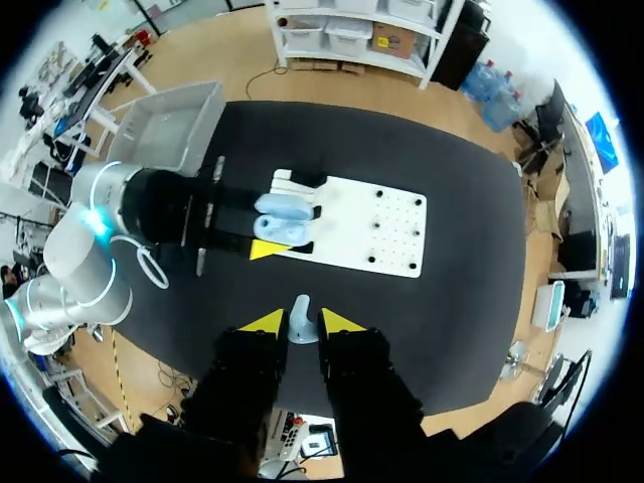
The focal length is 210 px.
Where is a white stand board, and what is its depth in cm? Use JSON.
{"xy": [369, 226], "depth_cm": 36.6}
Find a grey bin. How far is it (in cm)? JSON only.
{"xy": [166, 130], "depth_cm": 44.2}
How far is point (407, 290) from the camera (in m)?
0.35
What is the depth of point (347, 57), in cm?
114.7
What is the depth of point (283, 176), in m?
0.39
